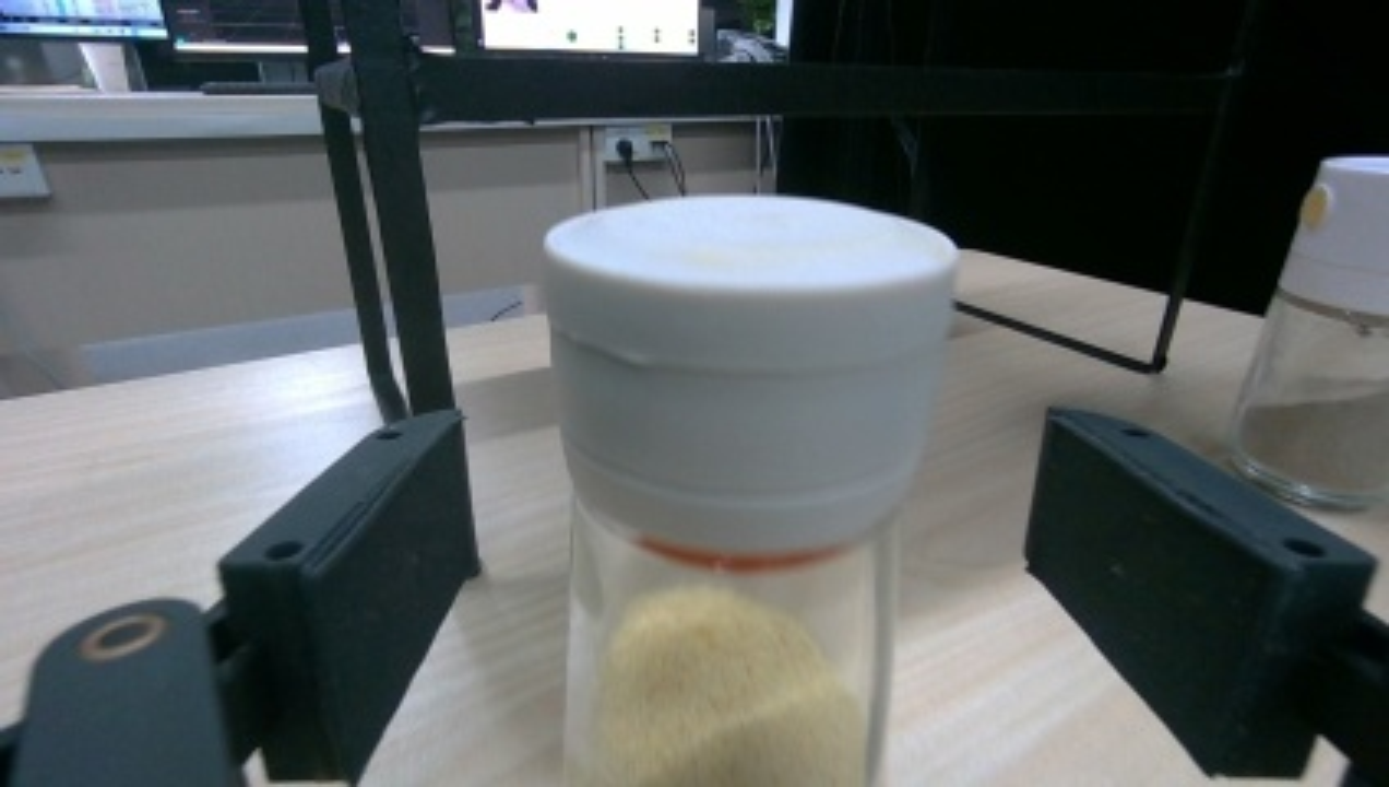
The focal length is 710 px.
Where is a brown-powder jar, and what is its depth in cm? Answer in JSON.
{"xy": [1328, 329], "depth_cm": 25.3}
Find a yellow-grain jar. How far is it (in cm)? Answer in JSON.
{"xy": [745, 493], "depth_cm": 8.4}
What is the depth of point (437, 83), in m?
0.18
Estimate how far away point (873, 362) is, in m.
0.08
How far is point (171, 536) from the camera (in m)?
0.26
